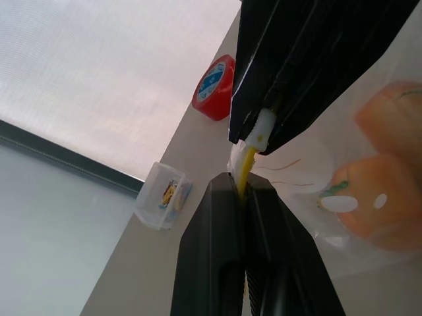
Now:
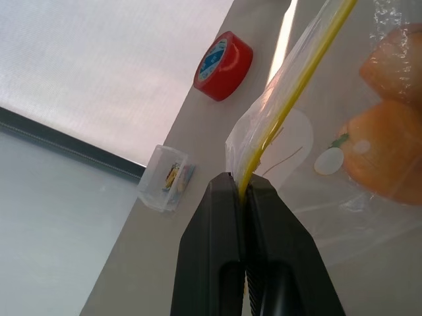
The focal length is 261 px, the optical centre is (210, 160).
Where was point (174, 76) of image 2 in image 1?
[173, 92]
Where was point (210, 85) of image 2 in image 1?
[208, 106]
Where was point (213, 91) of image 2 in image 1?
[211, 111]
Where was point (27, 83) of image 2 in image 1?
[27, 96]
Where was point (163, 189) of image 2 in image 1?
[160, 206]
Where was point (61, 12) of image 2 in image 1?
[64, 29]
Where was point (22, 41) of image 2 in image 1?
[24, 56]
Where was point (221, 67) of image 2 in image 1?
[220, 88]
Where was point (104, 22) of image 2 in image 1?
[106, 39]
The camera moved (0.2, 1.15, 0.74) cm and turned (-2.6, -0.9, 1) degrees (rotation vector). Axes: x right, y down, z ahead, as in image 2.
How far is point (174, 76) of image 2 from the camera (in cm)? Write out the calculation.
In image 1: (173, 92)
Lens distortion: small
With the camera's turn undone = (173, 92) rotated by (2.6, 0.9, -1) degrees = (175, 80)
Parallax in y = 80 − 76 = 4 px, too small to triangulate
Estimated depth ≈ 80.2 cm
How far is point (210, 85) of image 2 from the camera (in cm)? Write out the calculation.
In image 1: (208, 106)
Lens distortion: small
With the camera's turn undone = (208, 106) rotated by (2.6, 0.9, -1) degrees = (211, 94)
Parallax in y = 94 − 85 = 9 px, too small to triangulate
Estimated depth ≈ 42.9 cm
